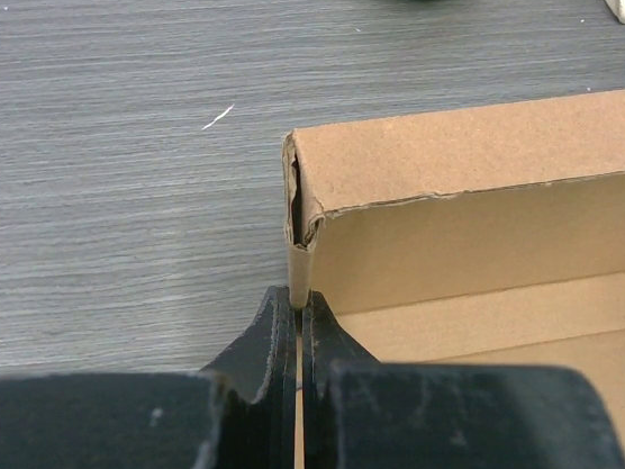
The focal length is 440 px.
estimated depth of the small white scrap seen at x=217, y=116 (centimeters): 27.1
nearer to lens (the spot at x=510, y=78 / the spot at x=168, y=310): spot at x=168, y=310
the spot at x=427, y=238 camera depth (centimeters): 16.0
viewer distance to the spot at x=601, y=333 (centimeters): 22.3
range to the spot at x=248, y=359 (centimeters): 8.8
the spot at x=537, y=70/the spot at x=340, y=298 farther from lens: spot at x=537, y=70
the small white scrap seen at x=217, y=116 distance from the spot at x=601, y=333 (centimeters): 24.4
